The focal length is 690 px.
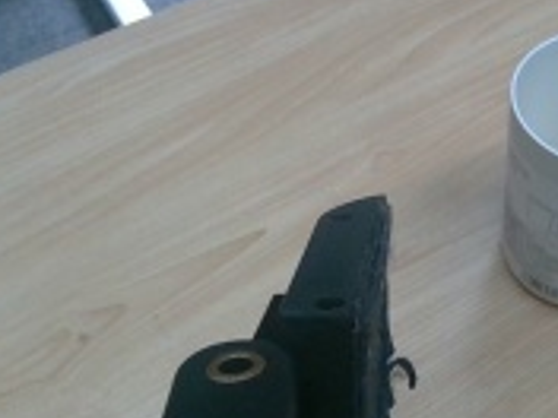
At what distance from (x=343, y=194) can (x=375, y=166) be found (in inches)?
0.95

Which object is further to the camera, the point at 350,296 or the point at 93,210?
the point at 93,210

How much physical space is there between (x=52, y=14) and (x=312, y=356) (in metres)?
1.637

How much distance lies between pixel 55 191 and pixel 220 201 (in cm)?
8.8

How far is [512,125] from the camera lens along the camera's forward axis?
0.238 metres

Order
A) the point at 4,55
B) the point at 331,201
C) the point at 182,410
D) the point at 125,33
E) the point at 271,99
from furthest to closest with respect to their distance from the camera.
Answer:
the point at 4,55 > the point at 125,33 > the point at 271,99 > the point at 331,201 > the point at 182,410

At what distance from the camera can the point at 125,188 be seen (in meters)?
0.379

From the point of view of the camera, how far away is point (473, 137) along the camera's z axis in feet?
1.174

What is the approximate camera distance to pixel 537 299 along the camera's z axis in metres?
0.291

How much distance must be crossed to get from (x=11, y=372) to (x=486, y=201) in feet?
0.747

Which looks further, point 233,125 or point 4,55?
point 4,55

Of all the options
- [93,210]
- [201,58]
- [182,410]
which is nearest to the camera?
[182,410]

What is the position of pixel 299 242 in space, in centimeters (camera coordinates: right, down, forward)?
(1.1, 1.6, 33.7)

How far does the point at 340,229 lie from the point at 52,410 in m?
0.245

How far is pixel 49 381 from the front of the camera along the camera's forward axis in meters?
0.316

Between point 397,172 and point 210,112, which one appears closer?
point 397,172

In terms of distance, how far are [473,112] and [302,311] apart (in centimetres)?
31.5

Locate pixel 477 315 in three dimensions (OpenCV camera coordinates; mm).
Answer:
(87, 47, 292)

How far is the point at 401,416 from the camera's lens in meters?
0.272

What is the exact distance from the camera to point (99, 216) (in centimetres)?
37.0

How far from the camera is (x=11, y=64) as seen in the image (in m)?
1.507

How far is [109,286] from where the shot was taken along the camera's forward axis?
341 millimetres

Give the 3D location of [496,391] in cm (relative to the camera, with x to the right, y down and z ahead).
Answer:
(8.9, 7.5, 26.9)
